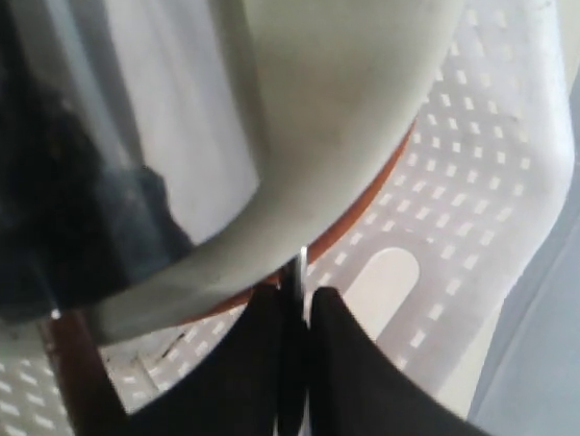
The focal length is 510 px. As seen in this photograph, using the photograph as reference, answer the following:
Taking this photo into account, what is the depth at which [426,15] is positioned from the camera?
8.6cm

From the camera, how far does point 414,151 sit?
7.25 inches

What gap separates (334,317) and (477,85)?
8.8 cm

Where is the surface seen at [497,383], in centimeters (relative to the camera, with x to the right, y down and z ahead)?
(26.9, 21.4, 68.7)

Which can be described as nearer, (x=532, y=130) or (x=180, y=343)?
(x=532, y=130)

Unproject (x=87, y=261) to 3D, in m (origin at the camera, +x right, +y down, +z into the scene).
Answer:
(-0.024, 0.005, 0.061)

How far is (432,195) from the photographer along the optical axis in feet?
0.576

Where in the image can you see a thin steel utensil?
[302,265]

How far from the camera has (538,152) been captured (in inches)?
6.01

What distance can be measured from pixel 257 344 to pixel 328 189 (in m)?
0.030

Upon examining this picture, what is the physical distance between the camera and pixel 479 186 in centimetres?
16.8

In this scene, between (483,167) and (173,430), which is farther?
(483,167)

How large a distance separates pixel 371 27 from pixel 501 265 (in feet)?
0.308

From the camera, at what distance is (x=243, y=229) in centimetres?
9.4

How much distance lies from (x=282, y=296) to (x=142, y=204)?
0.171ft

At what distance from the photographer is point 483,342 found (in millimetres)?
372

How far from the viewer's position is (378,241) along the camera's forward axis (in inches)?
7.00

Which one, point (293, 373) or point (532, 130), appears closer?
point (293, 373)
